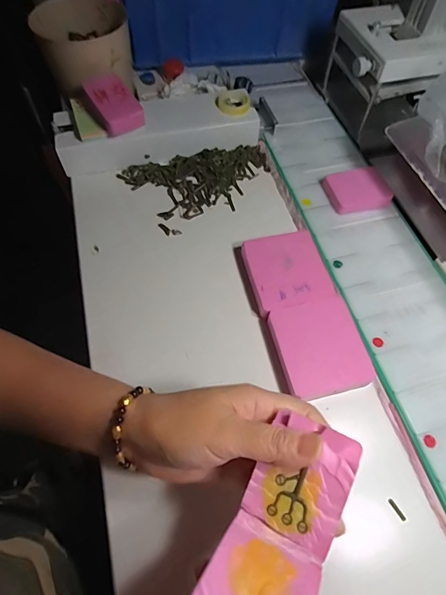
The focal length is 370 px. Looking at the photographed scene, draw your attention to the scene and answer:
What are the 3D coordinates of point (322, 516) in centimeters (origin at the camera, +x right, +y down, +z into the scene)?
(5.8, 12.4, 21.5)

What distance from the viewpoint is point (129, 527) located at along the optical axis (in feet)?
0.98

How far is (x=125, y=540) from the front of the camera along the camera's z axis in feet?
0.97

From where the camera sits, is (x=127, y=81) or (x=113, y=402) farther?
(x=127, y=81)

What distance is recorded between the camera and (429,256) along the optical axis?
425 millimetres

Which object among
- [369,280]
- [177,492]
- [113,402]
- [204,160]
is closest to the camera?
[113,402]

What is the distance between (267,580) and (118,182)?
1.418ft

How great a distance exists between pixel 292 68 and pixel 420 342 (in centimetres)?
51.1

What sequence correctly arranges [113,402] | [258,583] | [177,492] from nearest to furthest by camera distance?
1. [258,583]
2. [113,402]
3. [177,492]

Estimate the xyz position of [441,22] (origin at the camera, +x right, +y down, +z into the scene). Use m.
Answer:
(0.270, -0.339, 0.440)

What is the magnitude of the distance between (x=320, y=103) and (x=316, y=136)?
83mm

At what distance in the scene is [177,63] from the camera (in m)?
0.52

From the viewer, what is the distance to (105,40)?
1.405 ft

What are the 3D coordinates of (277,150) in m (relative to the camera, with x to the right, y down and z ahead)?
(0.076, -0.202, 0.497)

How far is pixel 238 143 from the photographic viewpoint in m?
0.49

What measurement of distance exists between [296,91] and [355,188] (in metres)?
0.23

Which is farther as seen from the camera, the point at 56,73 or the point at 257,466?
the point at 56,73

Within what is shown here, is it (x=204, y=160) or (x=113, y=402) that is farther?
(x=204, y=160)

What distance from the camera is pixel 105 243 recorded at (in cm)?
43.1

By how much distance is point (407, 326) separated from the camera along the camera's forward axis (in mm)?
374

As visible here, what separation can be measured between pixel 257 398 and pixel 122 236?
269 millimetres

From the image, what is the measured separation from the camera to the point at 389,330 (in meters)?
0.37

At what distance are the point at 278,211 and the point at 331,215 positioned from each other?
64mm
